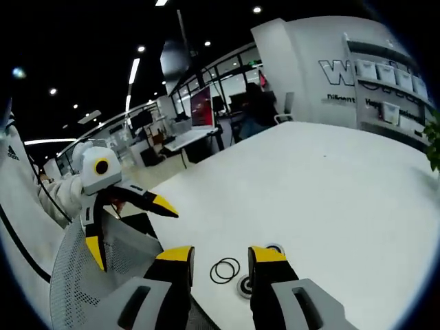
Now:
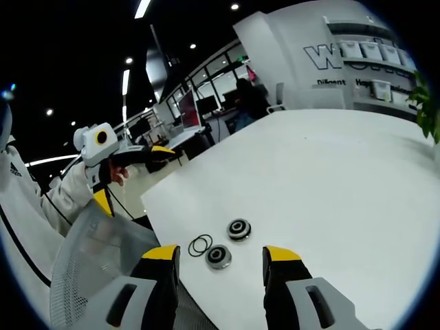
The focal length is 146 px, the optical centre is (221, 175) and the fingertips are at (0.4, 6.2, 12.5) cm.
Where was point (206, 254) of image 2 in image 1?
[237, 283]
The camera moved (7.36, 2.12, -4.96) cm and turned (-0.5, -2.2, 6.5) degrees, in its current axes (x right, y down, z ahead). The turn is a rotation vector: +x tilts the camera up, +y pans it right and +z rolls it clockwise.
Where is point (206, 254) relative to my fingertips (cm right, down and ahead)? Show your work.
Match in image 1: (237, 283)
Lens distortion: too large to triangulate
Depth by eye: about 22.1 cm
Right of the camera: about -2.6 cm
Down from the camera: about 13.3 cm
From the fingertips = (right, down, depth) - fingertips = (-2.6, 13.3, 22.1) - (0.4, 6.2, 12.5) = (-3.0, 7.1, 9.6) cm
Is that point where the fingertips would close? no
